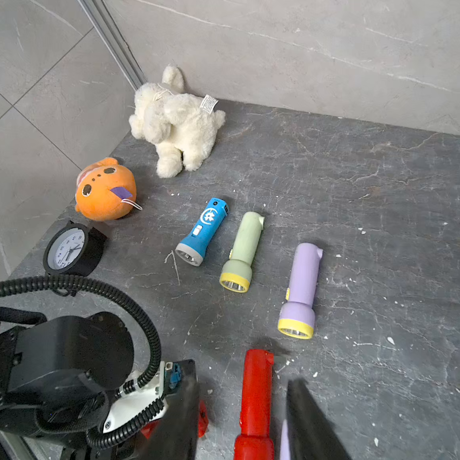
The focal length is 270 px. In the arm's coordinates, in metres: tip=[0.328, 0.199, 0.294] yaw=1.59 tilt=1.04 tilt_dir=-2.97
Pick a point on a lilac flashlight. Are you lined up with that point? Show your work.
Lilac flashlight: at (297, 315)
Spot straight below the gripper: (305, 408)
Offset right in the picture: about 0.004 m
Offset up in the picture: about 0.093 m
Picture right, in the arm's axes = (cos(yaw), sin(yaw)) = (cos(1.59), sin(1.59)) = (-0.019, 1.000)
Picture up, in the arm's axes = (-sin(yaw), cos(yaw)) = (-1.000, -0.019)
Move = offset right * picture right + offset up * picture up = 0.004 * (-0.019, 1.000) + 0.093 * (-1.000, -0.019) = (-0.093, 0.002) m
New position = tip + move = (0.328, 0.199) + (-0.093, 0.002) = (0.235, 0.201) m
Distance to move = sqrt((-0.093)^2 + 0.002^2) = 0.093 m
Lined up (within 0.02 m)? 0.093 >= 0.02, so no
